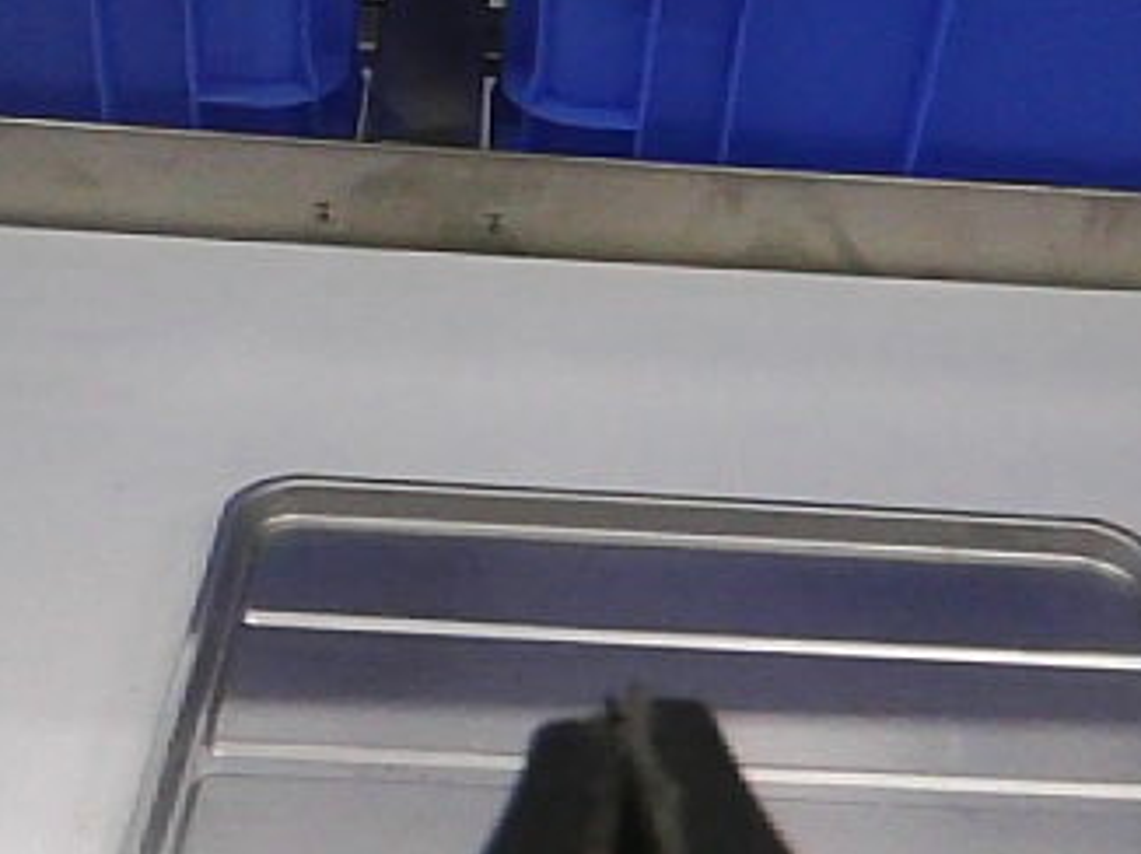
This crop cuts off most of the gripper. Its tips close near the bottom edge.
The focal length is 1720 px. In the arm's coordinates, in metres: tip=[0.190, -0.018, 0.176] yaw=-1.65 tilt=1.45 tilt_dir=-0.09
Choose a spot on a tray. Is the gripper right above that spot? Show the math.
Tray: pixel (981, 722)
Spot straight below the gripper: below the image
Error right in the image ≈ 0.092 m
Error up in the image ≈ 0.221 m
Image right, in the arm's axes = (cos(yaw), sin(yaw)) = (cos(-1.65), sin(-1.65)) = (-0.079, -0.997)
Image up, in the arm's axes = (-sin(yaw), cos(yaw)) = (0.997, -0.079)
Move = error right * image right + error up * image up = 0.092 * (-0.079, -0.997) + 0.221 * (0.997, -0.079) = (0.213, -0.109) m
Target = tip + move = (0.190, -0.018) + (0.213, -0.109) = (0.403, -0.127) m
Distance to move = sqrt(0.213^2 + (-0.109)^2) = 0.239 m
Lined up (within 0.02 m)? 0.239 >= 0.02, so no
